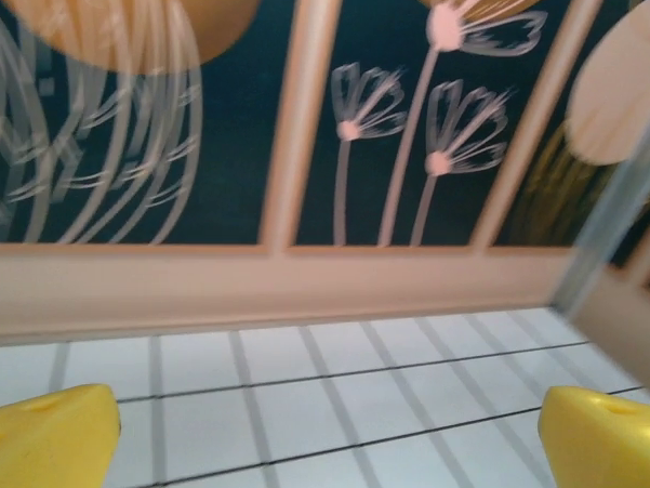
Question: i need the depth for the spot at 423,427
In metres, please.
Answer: Roughly 0.501 metres from the viewpoint.

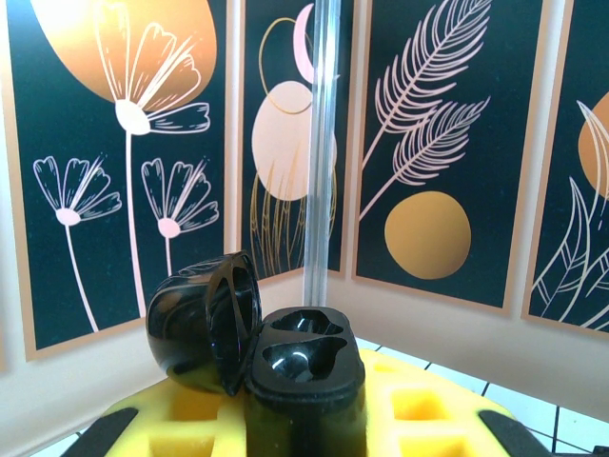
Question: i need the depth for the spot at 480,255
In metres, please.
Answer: Roughly 0.704 metres from the viewpoint.

